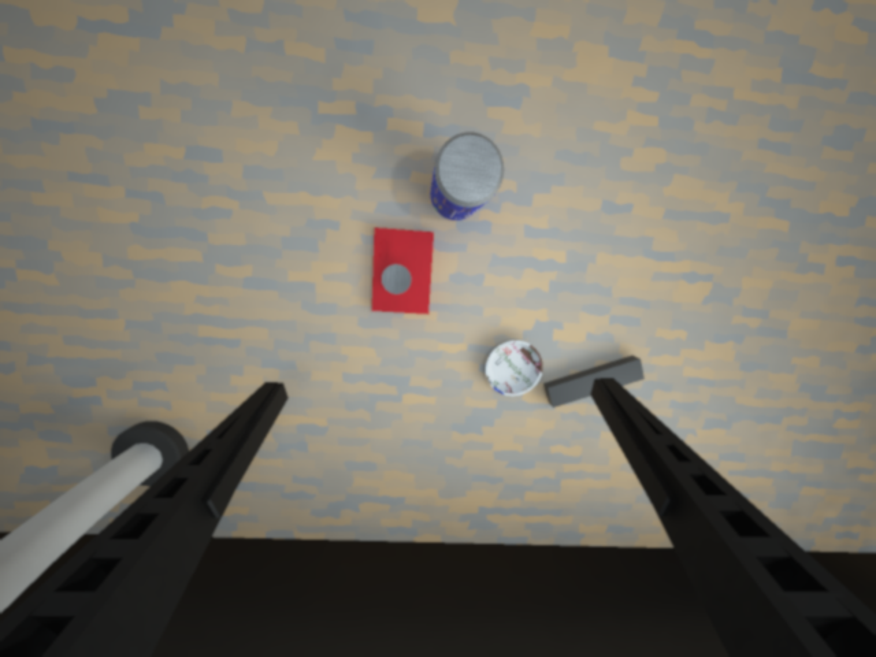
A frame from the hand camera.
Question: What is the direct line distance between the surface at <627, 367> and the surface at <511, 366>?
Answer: around 0.162 meters

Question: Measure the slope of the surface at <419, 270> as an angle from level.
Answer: around 0 degrees

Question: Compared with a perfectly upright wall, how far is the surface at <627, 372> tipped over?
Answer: around 90 degrees

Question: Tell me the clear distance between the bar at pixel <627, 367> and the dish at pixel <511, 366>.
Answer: around 0.016 meters

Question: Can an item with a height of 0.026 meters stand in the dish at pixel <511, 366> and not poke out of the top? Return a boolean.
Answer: false

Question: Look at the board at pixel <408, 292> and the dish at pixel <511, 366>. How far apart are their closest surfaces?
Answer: around 0.101 meters

